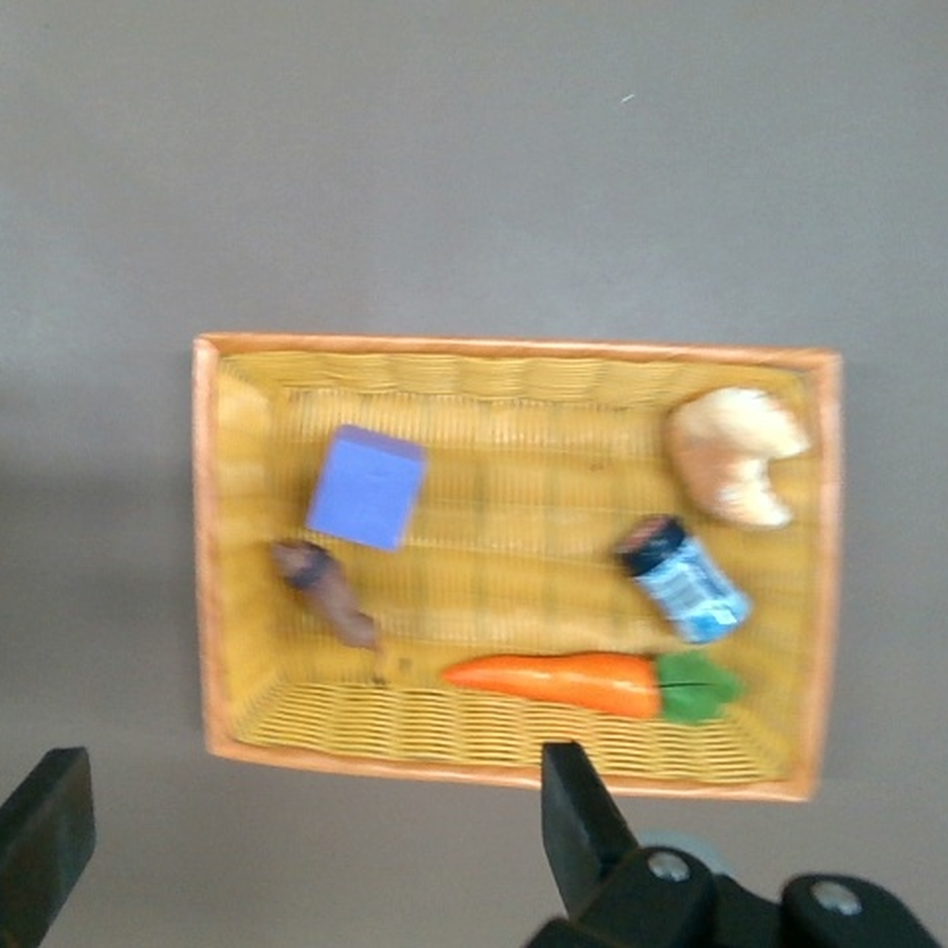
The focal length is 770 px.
Aligning the TCP with the purple block requires a shift to the right.
Along the gripper's pointing direction, the yellow basket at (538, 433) lies ahead of the fingertips by 15 in.
Projected onto the approach axis, the distance from the fingertips to the purple block comes to 13 in.
In the left-right direction, the yellow basket is displaced from the claw by 5 in to the right.
The TCP, moving up or down in the tool frame to center on the purple block, needs to go 1 in up.
The up/down offset of the yellow basket from the tool axis, in the gripper frame, is 2 in up.
